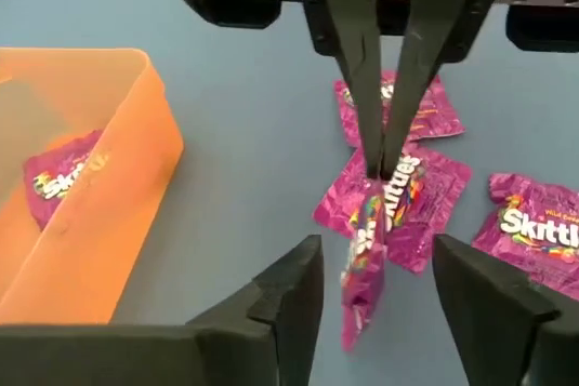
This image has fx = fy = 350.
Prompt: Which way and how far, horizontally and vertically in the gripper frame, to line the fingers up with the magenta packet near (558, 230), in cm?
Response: 10.7 cm right, then 2.8 cm down.

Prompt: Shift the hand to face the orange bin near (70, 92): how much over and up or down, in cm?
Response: 19.2 cm left, then 4.1 cm up.

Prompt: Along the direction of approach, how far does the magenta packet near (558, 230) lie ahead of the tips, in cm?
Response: 7.6 cm.

